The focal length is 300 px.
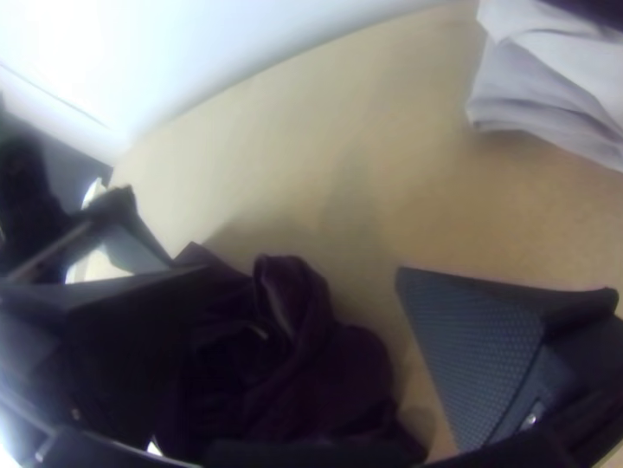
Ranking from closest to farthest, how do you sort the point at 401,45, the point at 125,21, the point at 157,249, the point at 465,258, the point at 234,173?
the point at 157,249 < the point at 465,258 < the point at 401,45 < the point at 234,173 < the point at 125,21

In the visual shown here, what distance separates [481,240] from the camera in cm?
16.9

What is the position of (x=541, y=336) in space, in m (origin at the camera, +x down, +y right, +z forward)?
(0.020, 0.041, 0.040)

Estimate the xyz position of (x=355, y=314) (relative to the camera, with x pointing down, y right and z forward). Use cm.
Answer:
(5.8, 3.1, 20.7)

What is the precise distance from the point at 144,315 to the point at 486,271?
17.9 centimetres

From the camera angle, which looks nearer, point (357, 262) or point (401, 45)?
point (357, 262)

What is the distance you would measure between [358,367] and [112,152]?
1621 millimetres

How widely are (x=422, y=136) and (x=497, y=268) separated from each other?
4.53 inches

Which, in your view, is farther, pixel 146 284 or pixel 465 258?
pixel 465 258

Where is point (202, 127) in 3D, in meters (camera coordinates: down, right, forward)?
(-0.165, -0.173, 0.427)

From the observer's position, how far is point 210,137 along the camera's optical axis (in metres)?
0.401

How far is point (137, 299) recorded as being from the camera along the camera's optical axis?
6.2 centimetres

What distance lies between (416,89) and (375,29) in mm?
118

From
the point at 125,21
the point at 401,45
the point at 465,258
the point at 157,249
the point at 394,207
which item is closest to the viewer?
the point at 157,249

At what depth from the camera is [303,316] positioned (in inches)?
5.91

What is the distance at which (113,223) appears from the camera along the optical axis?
147mm

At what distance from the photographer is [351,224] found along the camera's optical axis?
0.229m

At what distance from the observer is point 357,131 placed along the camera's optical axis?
9.80 inches

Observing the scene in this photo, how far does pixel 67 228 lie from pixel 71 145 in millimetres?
1730

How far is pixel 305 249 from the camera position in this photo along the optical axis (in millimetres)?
248

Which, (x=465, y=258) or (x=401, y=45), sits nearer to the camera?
(x=465, y=258)

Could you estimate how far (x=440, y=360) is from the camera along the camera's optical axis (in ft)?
0.251

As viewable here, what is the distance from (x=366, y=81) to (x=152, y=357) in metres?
0.280
